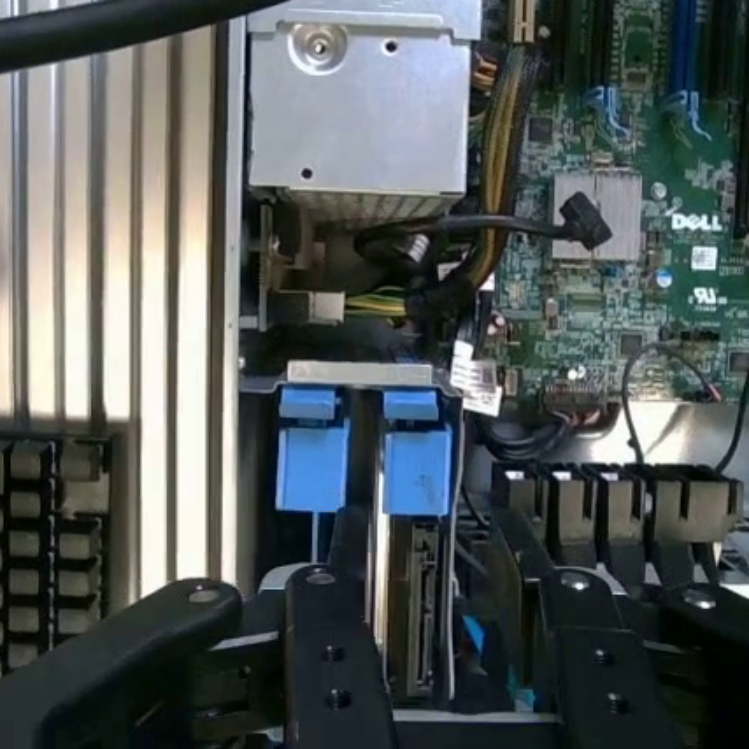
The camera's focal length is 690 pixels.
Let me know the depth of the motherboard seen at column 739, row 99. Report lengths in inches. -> Approximately 13.7 inches.
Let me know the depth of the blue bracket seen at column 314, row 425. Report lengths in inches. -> Approximately 8.5 inches.
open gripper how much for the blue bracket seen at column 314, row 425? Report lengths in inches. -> It measures about 0.8 inches.
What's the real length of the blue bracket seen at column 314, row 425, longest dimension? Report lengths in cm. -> Somewhere around 3.9 centimetres.
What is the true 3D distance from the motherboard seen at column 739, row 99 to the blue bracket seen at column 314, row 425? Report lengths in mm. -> Looks like 284 millimetres.
